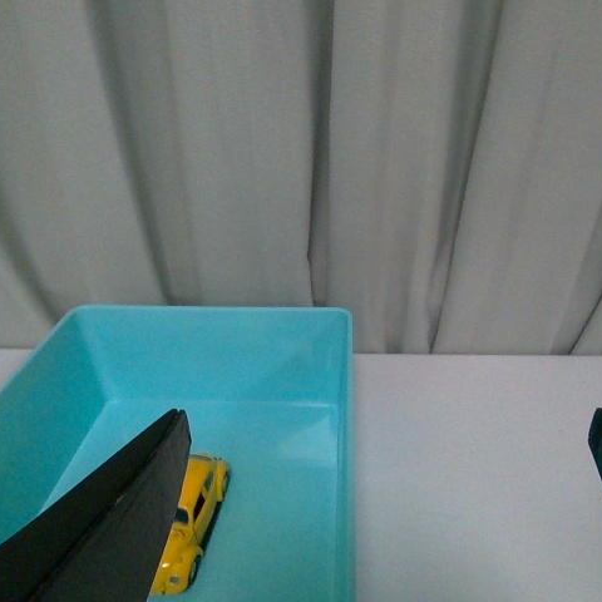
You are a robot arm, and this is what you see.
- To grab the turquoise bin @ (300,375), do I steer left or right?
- left
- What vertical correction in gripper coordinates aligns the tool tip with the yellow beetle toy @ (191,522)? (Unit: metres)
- down by 0.22 metres
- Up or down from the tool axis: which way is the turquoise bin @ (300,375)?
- down
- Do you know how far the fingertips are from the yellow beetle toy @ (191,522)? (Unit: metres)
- 0.28 metres
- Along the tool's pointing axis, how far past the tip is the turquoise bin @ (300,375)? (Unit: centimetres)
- 29 centimetres
